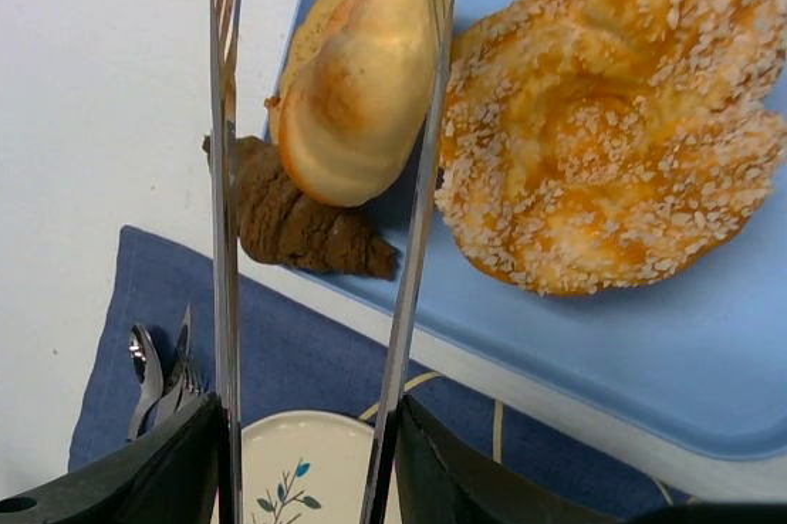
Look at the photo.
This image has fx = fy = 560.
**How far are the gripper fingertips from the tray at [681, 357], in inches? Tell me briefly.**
6.9 inches away.

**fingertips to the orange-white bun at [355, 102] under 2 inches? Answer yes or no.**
No.

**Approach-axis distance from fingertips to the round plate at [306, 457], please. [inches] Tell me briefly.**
Roughly 3.2 inches ahead of the tips.

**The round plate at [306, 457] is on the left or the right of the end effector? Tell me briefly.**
The answer is left.

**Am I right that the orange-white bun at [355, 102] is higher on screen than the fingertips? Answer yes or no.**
Yes.

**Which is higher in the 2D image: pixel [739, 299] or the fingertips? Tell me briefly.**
Pixel [739, 299] is higher in the 2D image.

